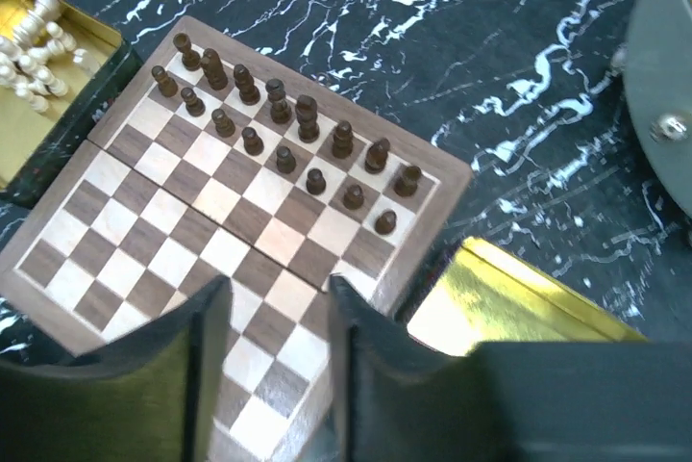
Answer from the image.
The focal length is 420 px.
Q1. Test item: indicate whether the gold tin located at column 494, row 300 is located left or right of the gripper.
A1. right

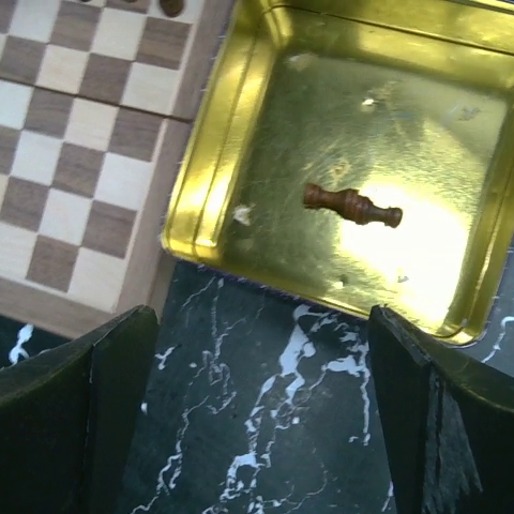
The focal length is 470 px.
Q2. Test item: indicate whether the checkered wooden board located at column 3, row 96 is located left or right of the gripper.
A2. left

